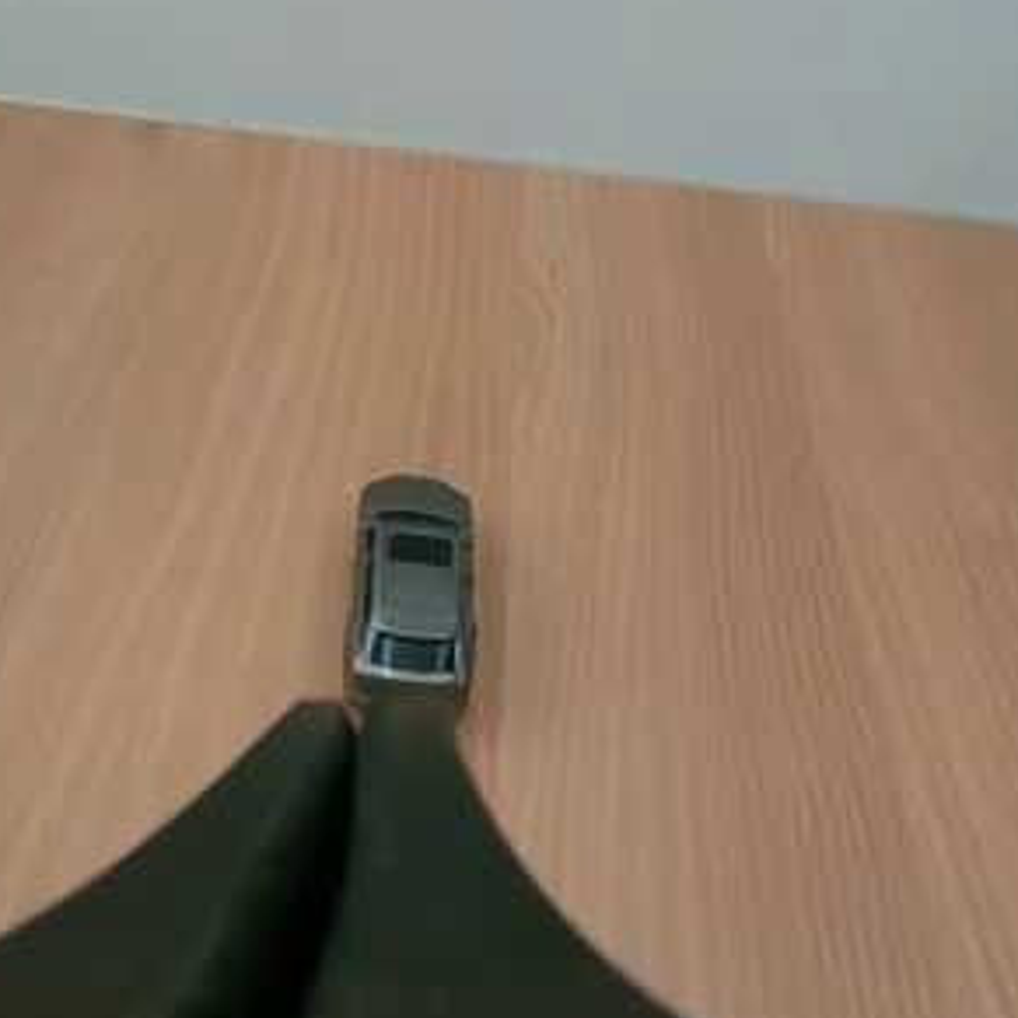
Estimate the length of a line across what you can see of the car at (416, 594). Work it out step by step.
True span: about 2.5 cm
Opposite edges: (355, 594), (474, 594)
Apparent span = 474 - 355 = 119 px
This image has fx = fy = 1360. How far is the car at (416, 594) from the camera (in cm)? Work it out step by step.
Depth = focal length * true span / apparent span = 1360 * 2.5 / 119 = 28.6 cm
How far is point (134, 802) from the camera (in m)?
0.255
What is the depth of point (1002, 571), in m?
0.341
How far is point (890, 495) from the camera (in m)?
0.360
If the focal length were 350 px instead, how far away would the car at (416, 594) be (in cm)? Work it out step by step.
Depth = focal length * true span / apparent span = 350 * 2.5 / 119 = 7.4 cm
